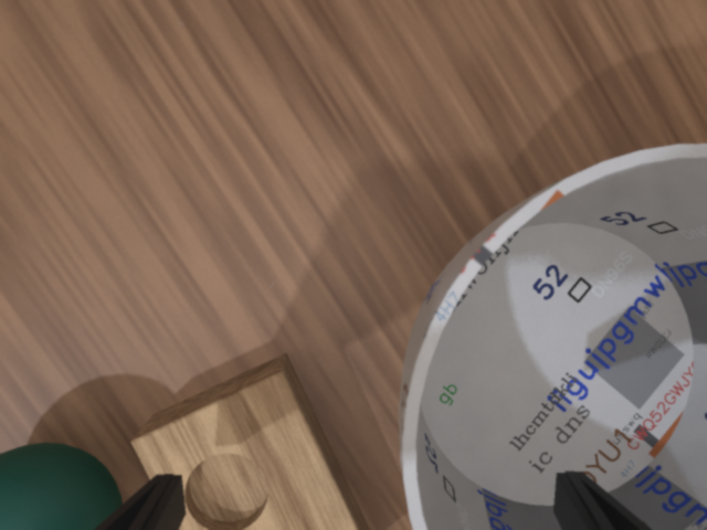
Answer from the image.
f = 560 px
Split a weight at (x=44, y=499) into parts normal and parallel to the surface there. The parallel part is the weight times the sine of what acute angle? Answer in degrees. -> 50
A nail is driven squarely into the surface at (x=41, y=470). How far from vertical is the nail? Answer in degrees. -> 67
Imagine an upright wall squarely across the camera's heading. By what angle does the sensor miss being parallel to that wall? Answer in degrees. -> 84
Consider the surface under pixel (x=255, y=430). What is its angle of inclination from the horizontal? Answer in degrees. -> 0
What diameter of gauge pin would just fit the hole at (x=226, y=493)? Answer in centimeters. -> 2.2
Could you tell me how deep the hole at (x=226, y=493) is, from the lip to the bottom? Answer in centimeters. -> 0.6
